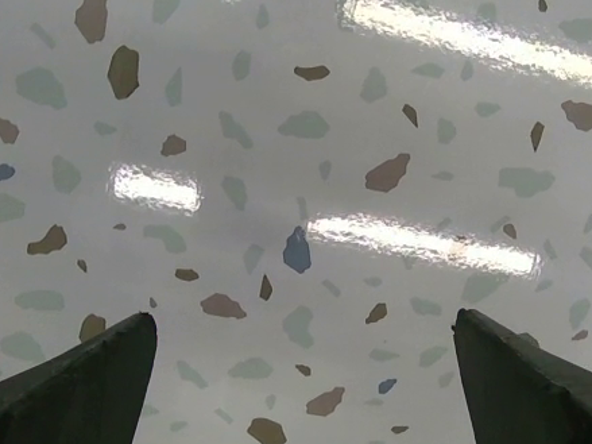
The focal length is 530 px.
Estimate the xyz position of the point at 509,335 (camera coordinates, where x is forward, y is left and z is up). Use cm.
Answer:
(11.8, -4.9, -2.6)

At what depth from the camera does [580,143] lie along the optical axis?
22.4 cm

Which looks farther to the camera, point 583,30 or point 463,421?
point 463,421

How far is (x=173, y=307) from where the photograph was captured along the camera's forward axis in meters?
0.245

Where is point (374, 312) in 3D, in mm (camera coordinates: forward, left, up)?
(247, -37, -43)

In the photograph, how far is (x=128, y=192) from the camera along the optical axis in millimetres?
229

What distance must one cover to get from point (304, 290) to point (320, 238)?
1.05 inches

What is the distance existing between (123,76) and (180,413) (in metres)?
0.160

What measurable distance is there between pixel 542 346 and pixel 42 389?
9.21 inches

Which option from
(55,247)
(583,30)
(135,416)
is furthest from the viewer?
(55,247)

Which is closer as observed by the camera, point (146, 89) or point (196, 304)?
point (146, 89)

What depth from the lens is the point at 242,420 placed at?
0.865ft

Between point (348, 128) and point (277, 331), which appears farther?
point (277, 331)

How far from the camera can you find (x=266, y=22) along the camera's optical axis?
0.210 m

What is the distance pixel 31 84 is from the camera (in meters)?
0.216

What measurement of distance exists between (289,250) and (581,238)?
137 millimetres

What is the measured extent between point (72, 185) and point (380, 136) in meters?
0.132

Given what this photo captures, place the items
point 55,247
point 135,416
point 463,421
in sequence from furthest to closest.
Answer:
point 463,421, point 55,247, point 135,416

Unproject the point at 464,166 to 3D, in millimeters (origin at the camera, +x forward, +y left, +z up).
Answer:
(227, -74, 24)

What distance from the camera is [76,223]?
23.3 cm

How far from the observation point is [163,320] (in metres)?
0.247

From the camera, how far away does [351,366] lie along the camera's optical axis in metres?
0.255
